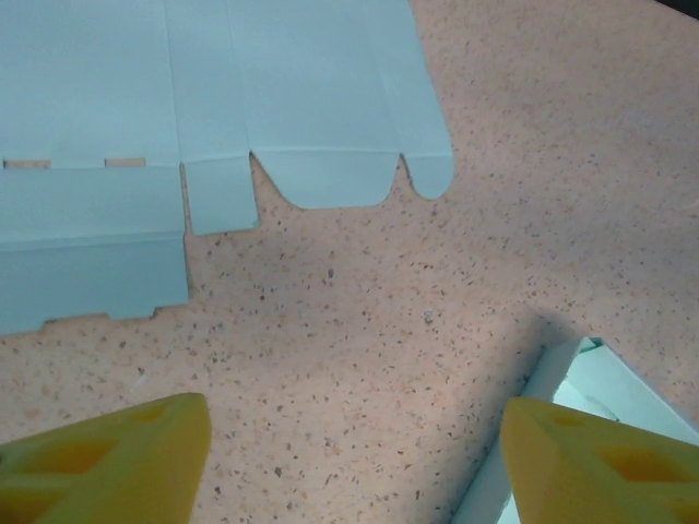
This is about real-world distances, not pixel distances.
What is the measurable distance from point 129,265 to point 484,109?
0.897ft

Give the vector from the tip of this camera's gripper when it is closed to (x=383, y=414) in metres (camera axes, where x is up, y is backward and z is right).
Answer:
(-0.047, -0.133, 0.017)

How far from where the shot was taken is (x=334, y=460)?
0.690ft

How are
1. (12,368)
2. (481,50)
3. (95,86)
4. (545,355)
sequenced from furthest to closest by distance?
(481,50), (545,355), (95,86), (12,368)

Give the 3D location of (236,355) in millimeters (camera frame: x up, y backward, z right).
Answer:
(-47, -214, -57)

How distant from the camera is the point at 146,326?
20.6 cm

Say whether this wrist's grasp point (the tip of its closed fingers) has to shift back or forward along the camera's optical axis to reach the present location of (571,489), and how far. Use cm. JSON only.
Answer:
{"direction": "back", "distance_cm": 2.8}

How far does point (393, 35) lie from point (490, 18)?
113 mm

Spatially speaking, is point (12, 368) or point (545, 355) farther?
point (545, 355)

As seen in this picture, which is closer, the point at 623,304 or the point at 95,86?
the point at 95,86

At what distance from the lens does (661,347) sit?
0.987ft

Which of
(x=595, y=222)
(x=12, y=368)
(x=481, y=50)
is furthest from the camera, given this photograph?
(x=481, y=50)

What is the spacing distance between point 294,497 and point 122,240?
0.152 meters

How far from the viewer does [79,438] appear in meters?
0.071

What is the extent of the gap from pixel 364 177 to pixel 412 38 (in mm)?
139

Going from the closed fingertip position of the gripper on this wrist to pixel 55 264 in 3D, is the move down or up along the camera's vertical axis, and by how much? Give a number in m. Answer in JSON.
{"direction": "up", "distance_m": 0.033}

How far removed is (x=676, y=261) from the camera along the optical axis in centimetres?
33.7

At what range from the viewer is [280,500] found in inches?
7.75

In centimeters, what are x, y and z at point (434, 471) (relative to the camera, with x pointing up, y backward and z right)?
(-11.1, -22.3, 4.5)

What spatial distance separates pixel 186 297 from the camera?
0.703ft

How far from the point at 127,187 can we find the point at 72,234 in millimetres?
36

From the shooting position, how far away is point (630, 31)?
0.438 meters

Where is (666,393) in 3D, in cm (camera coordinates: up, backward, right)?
(-9.0, -28.8, 21.7)

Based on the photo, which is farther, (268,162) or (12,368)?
(268,162)

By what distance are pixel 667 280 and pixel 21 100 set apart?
17.55 inches

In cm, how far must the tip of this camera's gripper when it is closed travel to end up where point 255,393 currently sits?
13.0

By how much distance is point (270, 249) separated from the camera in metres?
0.238
